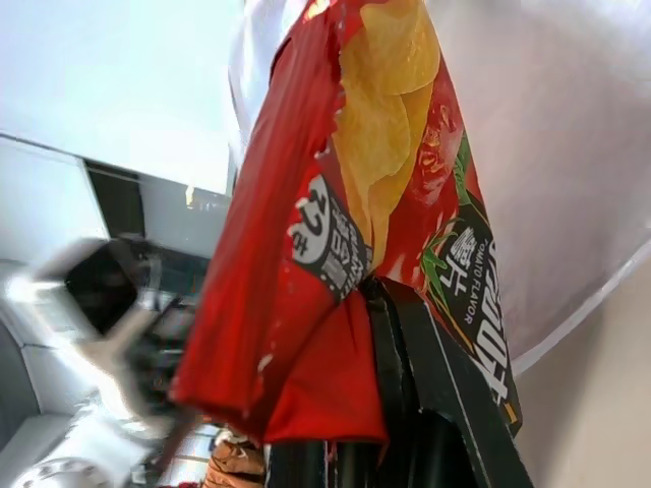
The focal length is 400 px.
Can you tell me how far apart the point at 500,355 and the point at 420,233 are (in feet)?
0.16

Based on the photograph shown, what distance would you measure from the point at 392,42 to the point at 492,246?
8.0 centimetres

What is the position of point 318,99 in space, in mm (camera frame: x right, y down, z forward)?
(0, -26, 71)

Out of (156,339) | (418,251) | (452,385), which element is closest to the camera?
(452,385)

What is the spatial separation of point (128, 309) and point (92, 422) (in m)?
0.08

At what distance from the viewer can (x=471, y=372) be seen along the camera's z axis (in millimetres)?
64

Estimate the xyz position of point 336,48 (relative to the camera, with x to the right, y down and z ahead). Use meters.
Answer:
(0.003, -0.038, 0.077)

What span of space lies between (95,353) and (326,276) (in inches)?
7.12

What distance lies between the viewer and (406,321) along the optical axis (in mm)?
67

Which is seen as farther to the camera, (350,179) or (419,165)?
(419,165)

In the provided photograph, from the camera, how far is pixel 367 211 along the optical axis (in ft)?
0.26

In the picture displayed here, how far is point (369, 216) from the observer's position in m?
0.08

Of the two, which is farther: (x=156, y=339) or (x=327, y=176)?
(x=156, y=339)

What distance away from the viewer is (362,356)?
2.51 inches

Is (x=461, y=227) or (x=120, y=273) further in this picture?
(x=120, y=273)

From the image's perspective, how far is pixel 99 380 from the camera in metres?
0.21

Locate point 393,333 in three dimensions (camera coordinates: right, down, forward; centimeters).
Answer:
(1.2, 1.5, 6.6)

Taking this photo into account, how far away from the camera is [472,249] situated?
13.2cm

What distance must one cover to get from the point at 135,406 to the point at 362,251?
21.1cm

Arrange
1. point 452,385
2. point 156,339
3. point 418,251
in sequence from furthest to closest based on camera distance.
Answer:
point 156,339 > point 418,251 > point 452,385

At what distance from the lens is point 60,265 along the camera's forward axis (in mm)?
190

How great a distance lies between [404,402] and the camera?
0.06 meters

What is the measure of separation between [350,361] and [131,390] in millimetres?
196
